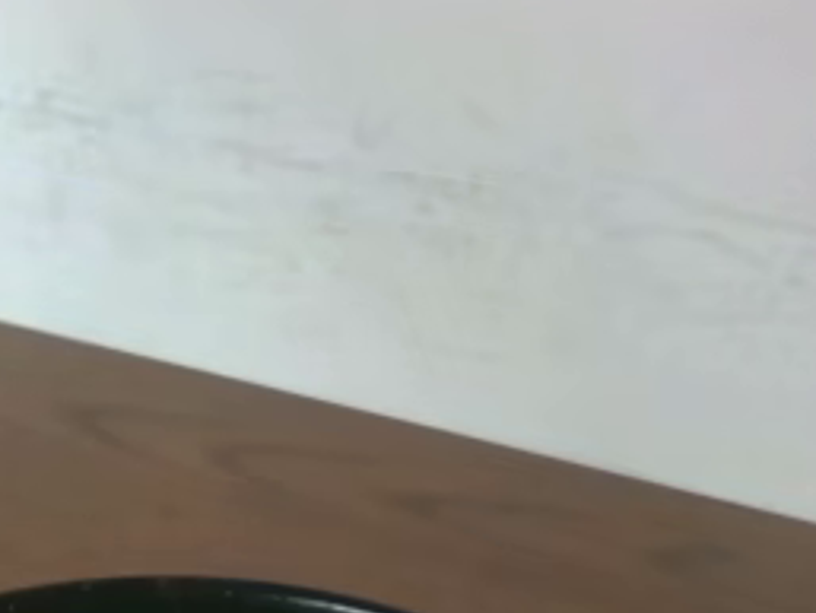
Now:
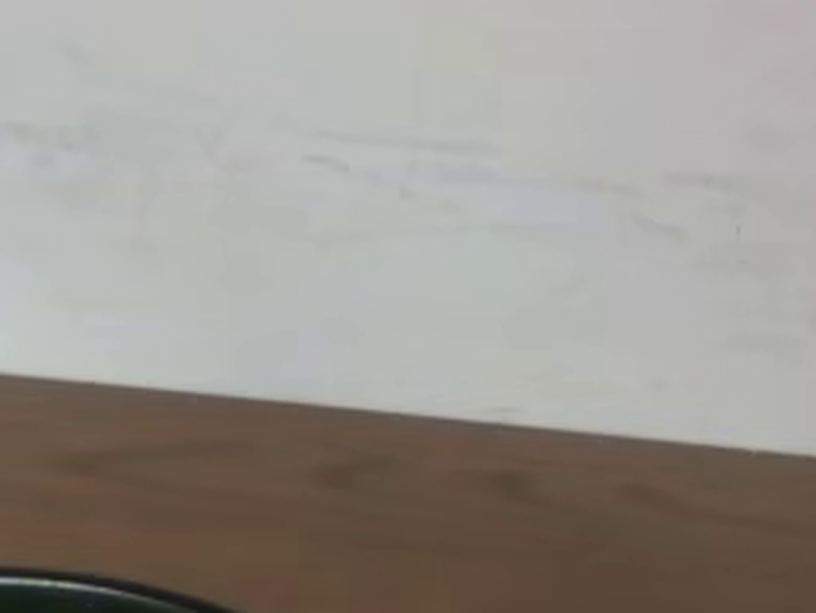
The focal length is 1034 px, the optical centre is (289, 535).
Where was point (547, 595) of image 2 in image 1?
out of view
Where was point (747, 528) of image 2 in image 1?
out of view
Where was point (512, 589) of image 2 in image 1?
out of view
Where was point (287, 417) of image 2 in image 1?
[621, 490]
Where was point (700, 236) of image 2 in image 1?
out of view
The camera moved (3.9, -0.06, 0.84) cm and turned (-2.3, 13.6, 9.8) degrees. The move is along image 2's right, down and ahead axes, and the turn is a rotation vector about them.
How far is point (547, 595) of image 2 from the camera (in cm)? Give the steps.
In image 1: out of view, so can't triangulate
Estimated depth ≈ 46.1 cm
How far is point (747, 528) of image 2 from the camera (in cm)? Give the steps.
In image 1: out of view, so can't triangulate
Estimated depth ≈ 53.2 cm
